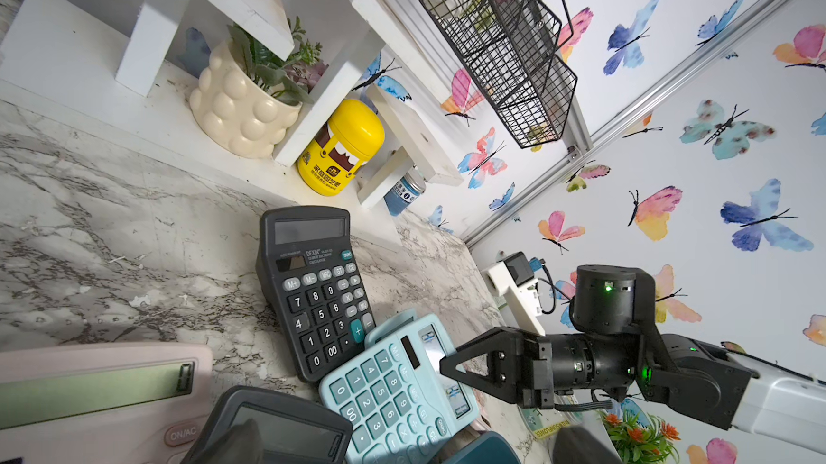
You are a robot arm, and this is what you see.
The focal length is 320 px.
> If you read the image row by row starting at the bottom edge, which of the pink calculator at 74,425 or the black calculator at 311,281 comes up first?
The pink calculator
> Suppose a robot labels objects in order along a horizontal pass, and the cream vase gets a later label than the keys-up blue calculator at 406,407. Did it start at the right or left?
Right
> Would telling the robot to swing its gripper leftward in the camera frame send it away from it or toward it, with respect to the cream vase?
Toward it
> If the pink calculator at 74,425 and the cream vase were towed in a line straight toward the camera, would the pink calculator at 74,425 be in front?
Yes
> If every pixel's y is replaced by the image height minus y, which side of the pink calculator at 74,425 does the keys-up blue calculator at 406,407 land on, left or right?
Right
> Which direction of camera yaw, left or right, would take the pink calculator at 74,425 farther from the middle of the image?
Right
